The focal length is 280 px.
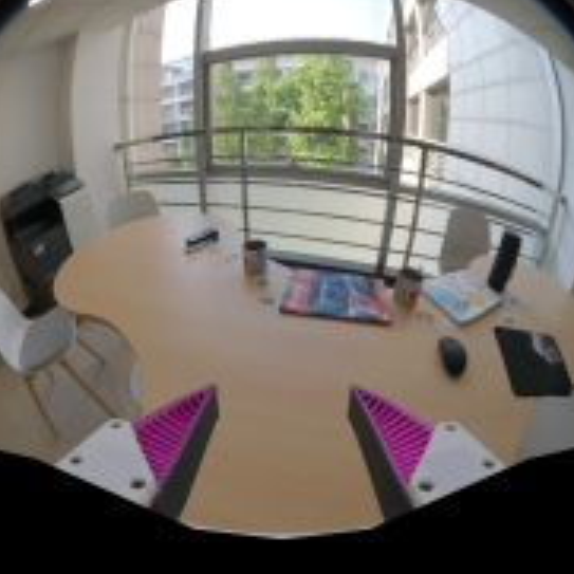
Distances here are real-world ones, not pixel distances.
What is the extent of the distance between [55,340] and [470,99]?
2.998m

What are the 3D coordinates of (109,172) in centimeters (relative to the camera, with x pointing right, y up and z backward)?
(-166.1, 107.5, -204.1)

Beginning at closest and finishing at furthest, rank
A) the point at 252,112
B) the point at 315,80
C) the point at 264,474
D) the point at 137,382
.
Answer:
the point at 264,474 → the point at 137,382 → the point at 315,80 → the point at 252,112

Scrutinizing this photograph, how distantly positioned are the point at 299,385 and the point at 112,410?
3.734 ft

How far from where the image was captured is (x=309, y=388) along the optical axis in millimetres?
493

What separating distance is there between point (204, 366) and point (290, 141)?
1789 mm

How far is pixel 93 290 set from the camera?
0.748m

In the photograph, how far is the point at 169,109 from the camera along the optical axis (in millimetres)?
1990

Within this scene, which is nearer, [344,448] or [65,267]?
[344,448]

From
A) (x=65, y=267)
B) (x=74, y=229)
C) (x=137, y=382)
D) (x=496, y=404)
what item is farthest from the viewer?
(x=74, y=229)

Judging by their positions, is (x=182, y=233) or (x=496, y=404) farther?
(x=182, y=233)

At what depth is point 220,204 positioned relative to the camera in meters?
2.226

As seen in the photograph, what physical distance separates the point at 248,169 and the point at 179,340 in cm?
178.0

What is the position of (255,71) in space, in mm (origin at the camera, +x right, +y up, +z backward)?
(-233, 1637, -1615)

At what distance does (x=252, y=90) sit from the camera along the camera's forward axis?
67.28 inches

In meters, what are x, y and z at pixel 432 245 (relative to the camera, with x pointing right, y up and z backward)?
(1.115, 0.315, -1.899)

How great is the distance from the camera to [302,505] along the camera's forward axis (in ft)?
1.001

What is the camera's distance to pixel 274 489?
1.077ft

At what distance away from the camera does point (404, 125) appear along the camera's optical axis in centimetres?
153.6

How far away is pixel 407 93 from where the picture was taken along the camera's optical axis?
145.6 centimetres

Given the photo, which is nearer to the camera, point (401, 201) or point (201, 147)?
point (401, 201)

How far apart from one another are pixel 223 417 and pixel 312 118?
195.8cm

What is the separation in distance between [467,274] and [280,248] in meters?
1.659
